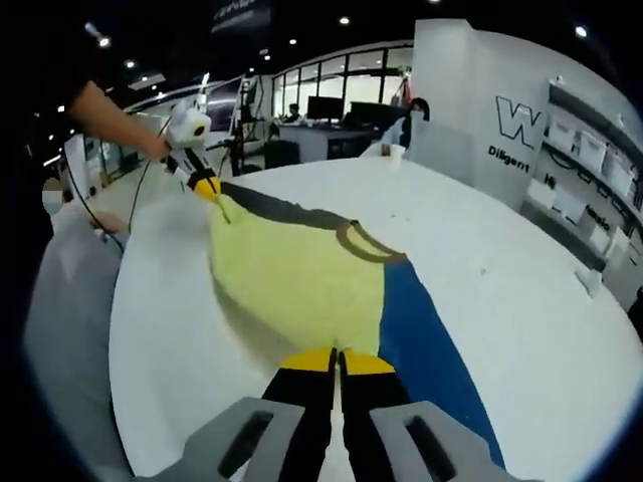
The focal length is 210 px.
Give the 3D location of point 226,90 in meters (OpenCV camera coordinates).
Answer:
(-0.412, -0.618, 0.570)

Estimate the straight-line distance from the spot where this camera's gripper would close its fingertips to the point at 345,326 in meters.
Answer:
0.103

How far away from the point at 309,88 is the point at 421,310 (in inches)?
225.86

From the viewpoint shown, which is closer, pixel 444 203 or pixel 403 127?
pixel 444 203

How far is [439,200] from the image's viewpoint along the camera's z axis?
1.886 ft

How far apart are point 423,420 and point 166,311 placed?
307 mm

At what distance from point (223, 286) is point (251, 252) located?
2.97 inches

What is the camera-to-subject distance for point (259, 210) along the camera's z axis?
43.6 centimetres

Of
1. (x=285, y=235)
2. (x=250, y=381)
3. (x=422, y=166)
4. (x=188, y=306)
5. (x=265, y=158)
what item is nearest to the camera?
(x=250, y=381)

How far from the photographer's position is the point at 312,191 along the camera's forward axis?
54.1cm

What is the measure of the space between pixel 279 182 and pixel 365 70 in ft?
13.424

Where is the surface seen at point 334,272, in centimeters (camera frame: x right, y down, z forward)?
(0.2, 3.1, 29.9)

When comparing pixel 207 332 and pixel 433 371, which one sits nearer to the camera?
pixel 433 371

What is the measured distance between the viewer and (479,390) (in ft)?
0.516

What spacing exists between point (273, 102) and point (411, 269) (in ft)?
21.950

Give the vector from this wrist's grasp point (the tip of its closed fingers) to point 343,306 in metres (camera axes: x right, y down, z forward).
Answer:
(0.001, 0.013, 0.124)

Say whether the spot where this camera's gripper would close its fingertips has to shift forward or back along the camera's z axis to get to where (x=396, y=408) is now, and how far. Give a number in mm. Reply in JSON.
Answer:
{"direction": "back", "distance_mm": 76}

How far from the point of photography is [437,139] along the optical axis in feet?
3.233

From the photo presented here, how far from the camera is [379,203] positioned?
50.5 centimetres

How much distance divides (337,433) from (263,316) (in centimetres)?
15.3

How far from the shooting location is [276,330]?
0.219 meters

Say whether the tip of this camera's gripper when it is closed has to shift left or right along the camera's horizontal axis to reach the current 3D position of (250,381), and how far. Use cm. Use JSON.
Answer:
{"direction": "left", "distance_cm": 9.2}

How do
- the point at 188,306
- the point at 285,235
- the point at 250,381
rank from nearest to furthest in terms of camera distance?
the point at 250,381
the point at 188,306
the point at 285,235

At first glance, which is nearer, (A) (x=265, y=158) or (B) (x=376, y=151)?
(B) (x=376, y=151)

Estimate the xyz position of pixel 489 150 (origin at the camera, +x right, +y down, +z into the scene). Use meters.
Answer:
(1.746, -1.119, 1.690)

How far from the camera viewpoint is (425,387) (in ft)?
0.557

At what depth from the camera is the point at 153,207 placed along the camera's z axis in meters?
0.464
